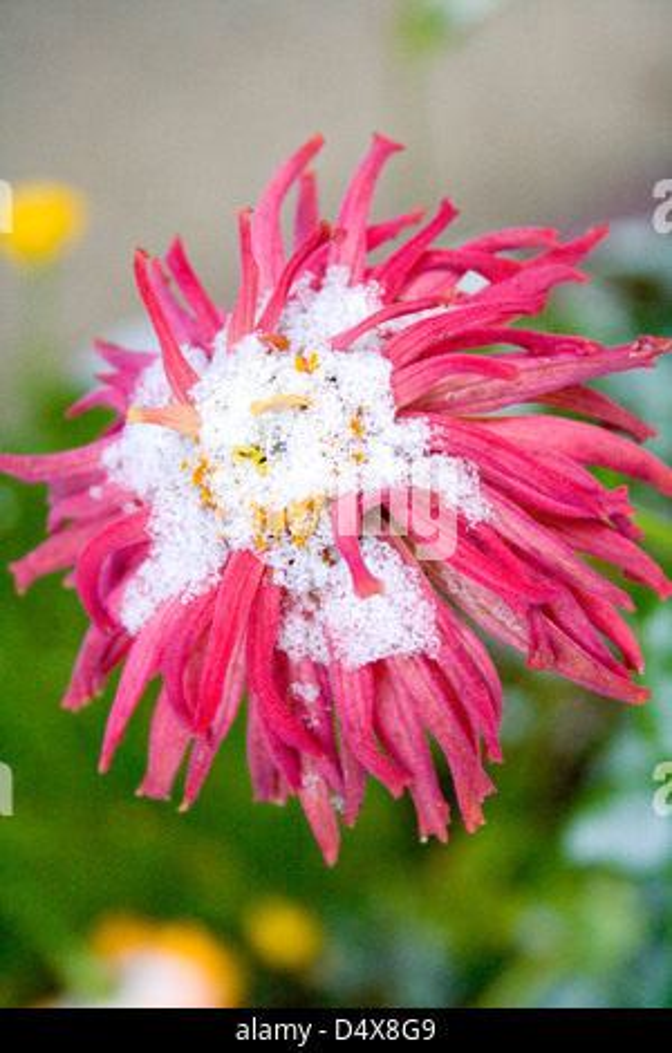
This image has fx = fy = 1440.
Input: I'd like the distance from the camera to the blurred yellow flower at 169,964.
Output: 27 centimetres
